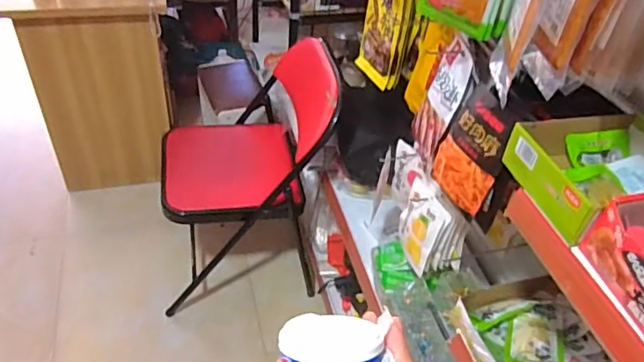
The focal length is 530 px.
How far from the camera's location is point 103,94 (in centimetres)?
171.0

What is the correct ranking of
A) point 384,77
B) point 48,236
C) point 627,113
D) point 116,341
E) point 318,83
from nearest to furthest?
point 627,113, point 384,77, point 318,83, point 116,341, point 48,236

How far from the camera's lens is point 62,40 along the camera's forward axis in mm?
1558

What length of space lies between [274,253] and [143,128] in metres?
0.63

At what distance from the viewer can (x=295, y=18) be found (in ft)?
5.74

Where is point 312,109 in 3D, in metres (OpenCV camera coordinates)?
(-0.023, -0.180, 1.330)

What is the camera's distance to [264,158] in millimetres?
1586

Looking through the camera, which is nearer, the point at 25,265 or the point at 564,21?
the point at 564,21

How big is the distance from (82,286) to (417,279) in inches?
41.47

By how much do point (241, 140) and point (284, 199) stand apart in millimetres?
338

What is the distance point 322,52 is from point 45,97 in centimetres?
91.9

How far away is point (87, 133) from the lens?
178.6 cm

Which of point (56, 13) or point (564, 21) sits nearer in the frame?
point (564, 21)

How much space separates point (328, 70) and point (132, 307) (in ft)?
3.06

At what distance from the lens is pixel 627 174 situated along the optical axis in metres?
0.69

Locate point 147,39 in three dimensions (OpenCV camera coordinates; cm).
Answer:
(-52.6, -42.8, 159.4)

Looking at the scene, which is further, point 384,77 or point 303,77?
point 303,77

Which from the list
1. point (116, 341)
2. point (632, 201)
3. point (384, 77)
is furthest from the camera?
point (116, 341)

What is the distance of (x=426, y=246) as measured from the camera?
3.348 ft

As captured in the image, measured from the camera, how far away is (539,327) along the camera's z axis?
0.85 metres

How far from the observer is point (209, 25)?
2.42 metres

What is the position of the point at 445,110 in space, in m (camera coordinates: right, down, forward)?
(0.213, -0.122, 0.911)

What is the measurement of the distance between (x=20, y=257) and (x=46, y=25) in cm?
72.1
